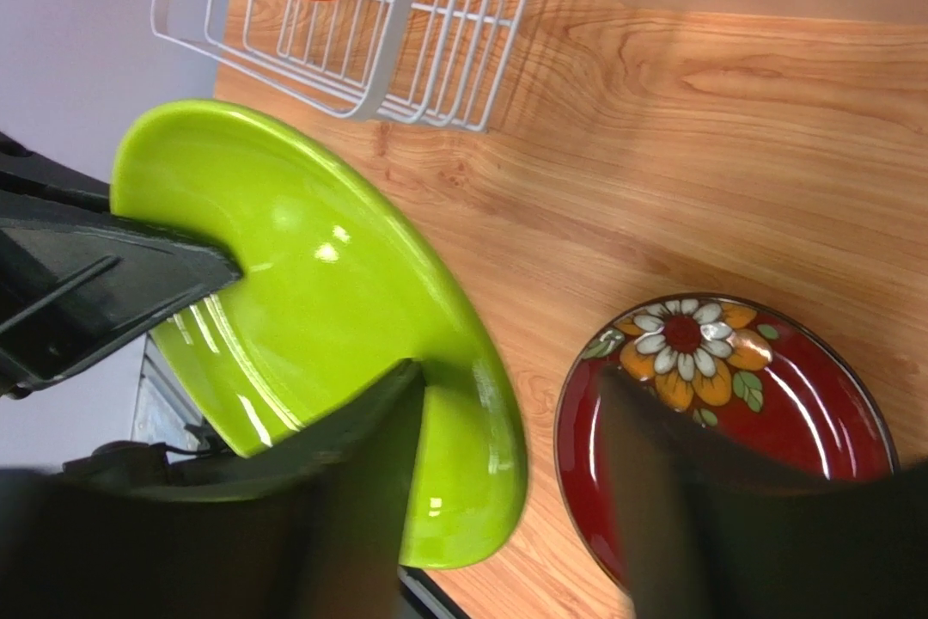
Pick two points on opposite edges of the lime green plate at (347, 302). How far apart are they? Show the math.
Physical size ≈ 14.7 cm
Edges: (145, 115), (493, 551)
Apparent size = sqrt((493 - 145)^2 + (551 - 115)^2) = 558 px
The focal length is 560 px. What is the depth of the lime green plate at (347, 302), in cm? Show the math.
Depth = focal length * physical size / apparent size = 560 * 14.7 / 558 = 14.8 cm
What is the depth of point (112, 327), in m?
0.188
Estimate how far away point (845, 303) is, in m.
0.235
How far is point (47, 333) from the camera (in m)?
0.184
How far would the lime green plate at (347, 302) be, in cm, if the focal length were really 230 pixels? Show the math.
Depth = focal length * physical size / apparent size = 230 * 14.7 / 558 = 6.1 cm
